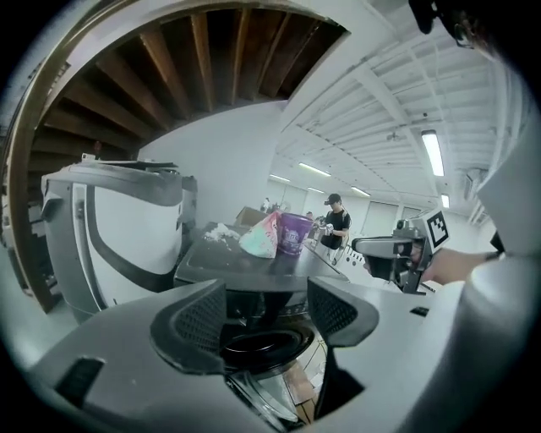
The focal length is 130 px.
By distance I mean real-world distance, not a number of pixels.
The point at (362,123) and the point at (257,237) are 241.9 centimetres apart.
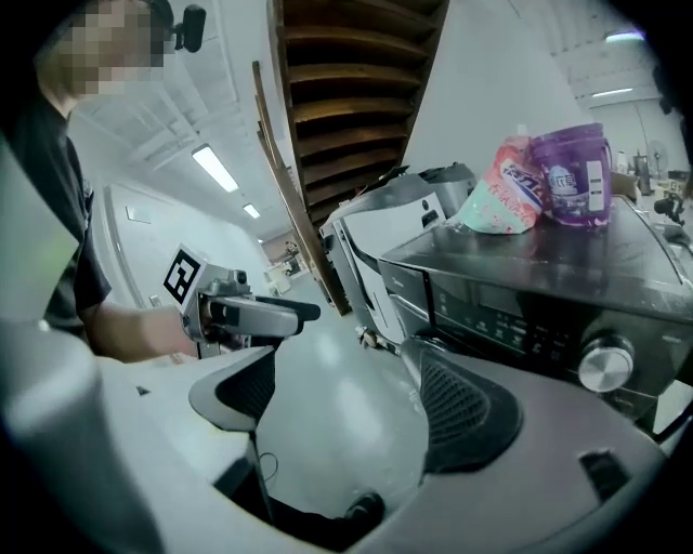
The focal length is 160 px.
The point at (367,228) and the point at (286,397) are 138.7 centimetres apart.
